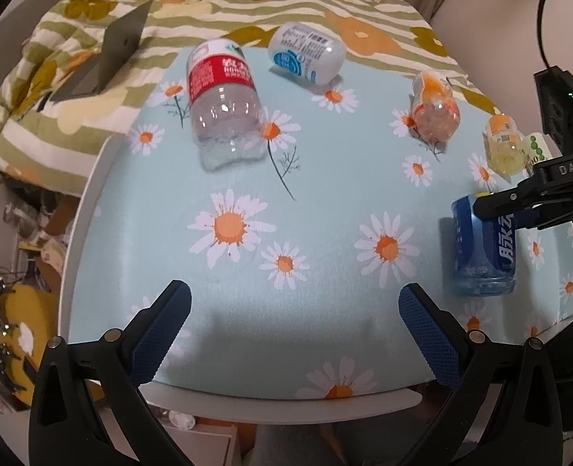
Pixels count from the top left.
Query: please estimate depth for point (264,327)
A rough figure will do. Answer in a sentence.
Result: Its depth is about 172 millimetres.
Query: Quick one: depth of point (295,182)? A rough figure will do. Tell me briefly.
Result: Around 211 millimetres.
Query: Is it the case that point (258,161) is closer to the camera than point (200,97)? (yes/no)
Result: No
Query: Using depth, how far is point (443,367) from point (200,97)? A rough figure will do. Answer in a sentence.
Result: I'd say 224 millimetres.
